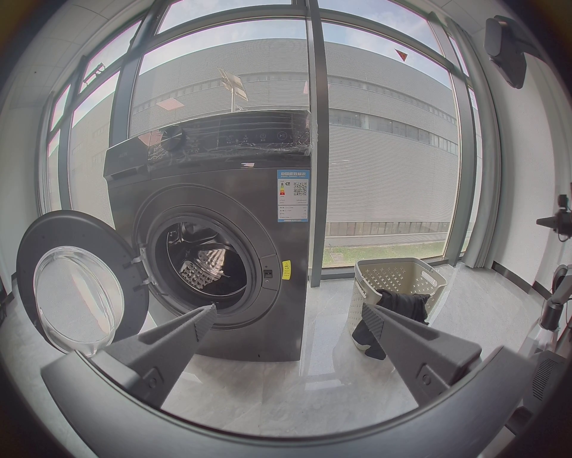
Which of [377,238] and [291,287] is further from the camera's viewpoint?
[377,238]

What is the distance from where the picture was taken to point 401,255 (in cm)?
114.4

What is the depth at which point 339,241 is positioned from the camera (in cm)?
107.6

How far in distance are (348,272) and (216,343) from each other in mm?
963

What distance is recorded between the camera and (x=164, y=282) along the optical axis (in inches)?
15.51

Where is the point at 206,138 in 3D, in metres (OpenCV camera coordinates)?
(-0.165, -0.188, 0.272)

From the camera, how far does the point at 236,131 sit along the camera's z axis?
0.273 m

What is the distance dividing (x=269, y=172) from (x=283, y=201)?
2.62 inches

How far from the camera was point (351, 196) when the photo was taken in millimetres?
965

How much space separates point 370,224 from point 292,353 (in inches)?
37.70

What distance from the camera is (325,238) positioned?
1062 mm

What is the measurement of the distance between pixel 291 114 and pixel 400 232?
4.089 ft

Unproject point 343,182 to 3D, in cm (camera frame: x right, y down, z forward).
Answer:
(36.7, -29.5, 93.4)

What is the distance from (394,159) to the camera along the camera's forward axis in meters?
0.882

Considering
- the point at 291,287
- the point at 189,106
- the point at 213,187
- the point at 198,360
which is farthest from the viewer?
the point at 189,106

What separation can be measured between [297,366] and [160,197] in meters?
0.766

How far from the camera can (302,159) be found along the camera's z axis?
297 millimetres

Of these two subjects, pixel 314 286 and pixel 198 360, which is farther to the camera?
pixel 314 286

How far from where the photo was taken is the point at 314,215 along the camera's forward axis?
88.0 cm

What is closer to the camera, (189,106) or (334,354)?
(334,354)

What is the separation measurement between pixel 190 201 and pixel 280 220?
0.215m

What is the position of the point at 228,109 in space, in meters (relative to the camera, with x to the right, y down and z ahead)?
(-0.356, -0.743, 0.783)

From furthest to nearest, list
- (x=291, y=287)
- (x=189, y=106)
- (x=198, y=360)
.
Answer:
1. (x=189, y=106)
2. (x=198, y=360)
3. (x=291, y=287)
